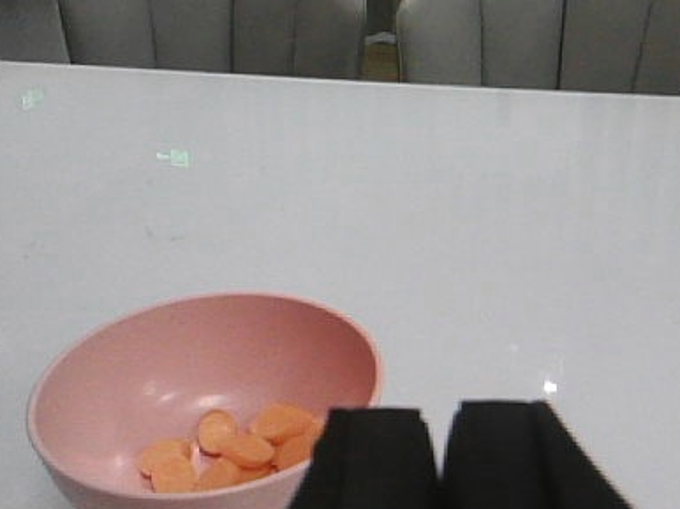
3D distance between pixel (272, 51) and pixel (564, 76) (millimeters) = 476
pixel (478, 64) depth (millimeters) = 1315
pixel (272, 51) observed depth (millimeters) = 1432
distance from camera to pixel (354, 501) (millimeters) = 95
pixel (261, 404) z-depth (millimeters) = 414
